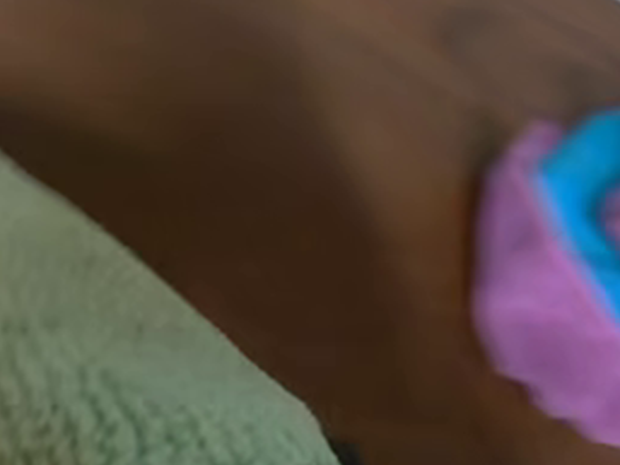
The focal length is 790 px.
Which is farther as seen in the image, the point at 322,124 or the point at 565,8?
the point at 565,8

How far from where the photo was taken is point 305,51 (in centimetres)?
35.0

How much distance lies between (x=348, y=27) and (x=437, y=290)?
12.9 cm

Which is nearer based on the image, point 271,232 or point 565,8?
point 271,232

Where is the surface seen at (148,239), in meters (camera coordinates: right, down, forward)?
(-0.060, 0.003, 0.287)

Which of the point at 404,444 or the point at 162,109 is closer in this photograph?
the point at 162,109

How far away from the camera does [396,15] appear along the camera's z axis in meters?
0.39

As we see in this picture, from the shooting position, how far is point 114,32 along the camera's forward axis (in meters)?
0.30

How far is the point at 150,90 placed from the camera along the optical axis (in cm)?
30.2

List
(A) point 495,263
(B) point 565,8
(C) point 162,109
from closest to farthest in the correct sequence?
(C) point 162,109, (A) point 495,263, (B) point 565,8

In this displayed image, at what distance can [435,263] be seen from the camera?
1.179 feet

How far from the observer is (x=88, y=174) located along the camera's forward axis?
11.05 inches

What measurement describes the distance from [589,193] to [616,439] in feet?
0.37

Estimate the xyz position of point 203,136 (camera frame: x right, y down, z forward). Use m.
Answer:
(-0.042, -0.038, 0.310)

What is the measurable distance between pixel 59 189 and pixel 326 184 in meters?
0.12

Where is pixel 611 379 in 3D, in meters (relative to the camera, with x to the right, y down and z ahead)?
(0.131, 0.064, 0.345)

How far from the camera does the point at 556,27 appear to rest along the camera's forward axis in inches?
18.07

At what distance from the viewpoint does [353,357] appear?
323 millimetres

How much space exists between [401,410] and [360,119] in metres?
0.13

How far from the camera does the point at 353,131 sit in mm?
353

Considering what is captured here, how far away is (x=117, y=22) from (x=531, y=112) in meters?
0.23

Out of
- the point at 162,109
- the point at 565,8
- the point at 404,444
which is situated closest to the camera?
the point at 162,109

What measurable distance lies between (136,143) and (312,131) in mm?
82
